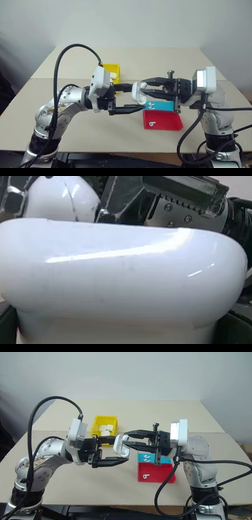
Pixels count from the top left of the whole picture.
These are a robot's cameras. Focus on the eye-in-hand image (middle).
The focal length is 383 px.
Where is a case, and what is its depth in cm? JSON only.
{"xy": [117, 292], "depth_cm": 8.1}
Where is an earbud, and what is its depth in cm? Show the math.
Location: (60, 193)
Edge pixels: (28, 191), (98, 197)
Size in pixels = sqrt((98 - 28)**2 + (197 - 191)**2) = 70 px
Real size ~ 2.4 cm
Depth = focal length * real size / size in pixels = 383 * 2.4 / 70 = 13.1 cm
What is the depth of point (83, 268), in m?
0.08
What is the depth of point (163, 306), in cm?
8.0
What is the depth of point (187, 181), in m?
0.17
